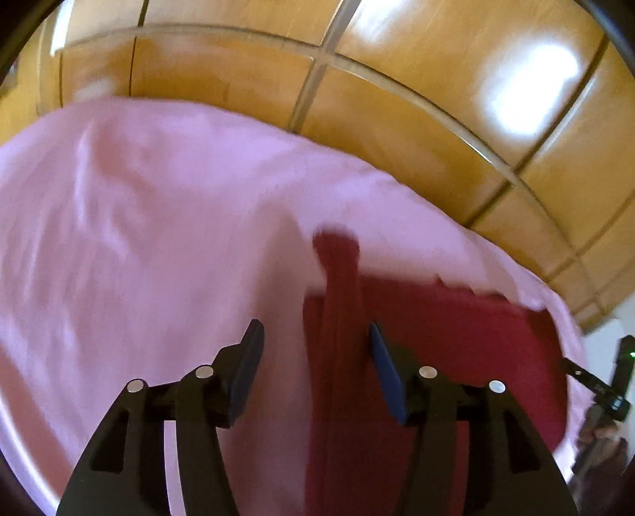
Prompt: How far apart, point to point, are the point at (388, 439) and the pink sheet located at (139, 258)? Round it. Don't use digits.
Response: Twenty-one centimetres.

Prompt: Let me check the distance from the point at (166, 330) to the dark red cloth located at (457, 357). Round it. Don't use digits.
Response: Twenty-two centimetres.

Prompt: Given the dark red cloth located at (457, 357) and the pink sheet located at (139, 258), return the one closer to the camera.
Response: The pink sheet.

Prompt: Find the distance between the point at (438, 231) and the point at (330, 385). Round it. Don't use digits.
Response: Twenty-seven centimetres.

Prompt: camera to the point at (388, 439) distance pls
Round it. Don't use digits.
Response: Twelve centimetres.

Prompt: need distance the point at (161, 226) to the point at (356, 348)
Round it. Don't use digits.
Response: Eighteen centimetres.

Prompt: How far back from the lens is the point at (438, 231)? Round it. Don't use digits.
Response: Thirty-two centimetres.

